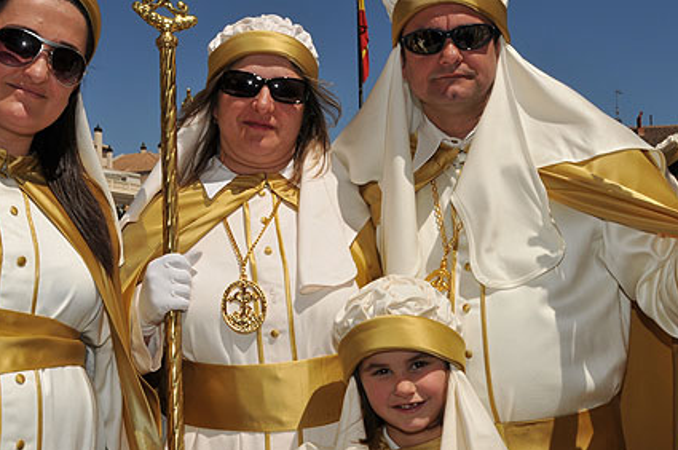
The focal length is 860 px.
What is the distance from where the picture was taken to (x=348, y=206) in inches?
152

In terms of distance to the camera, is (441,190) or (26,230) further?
(441,190)

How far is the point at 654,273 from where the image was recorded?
3.56m

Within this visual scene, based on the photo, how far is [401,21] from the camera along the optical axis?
3.84 metres

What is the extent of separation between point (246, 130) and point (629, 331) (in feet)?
6.16

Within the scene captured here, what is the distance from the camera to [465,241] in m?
3.61

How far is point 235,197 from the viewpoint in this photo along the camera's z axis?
3821mm

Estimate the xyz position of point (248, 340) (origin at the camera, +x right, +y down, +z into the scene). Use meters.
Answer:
(-0.37, 0.47, 3.50)

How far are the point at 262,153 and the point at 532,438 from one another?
1.65m

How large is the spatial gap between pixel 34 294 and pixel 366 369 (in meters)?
1.23

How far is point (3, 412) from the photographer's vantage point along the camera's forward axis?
269 centimetres

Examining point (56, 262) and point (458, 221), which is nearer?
point (56, 262)

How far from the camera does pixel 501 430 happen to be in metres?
3.41

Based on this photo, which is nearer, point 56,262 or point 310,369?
point 56,262

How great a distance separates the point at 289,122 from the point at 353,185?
0.42 metres

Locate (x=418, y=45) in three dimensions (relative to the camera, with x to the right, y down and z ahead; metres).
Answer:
(0.34, -0.77, 3.72)

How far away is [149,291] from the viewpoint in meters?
3.31

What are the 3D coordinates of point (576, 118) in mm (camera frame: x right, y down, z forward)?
(1005, -450, 3696)

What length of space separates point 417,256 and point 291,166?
821 mm

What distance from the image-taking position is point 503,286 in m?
3.46

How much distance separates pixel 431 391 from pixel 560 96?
1417mm
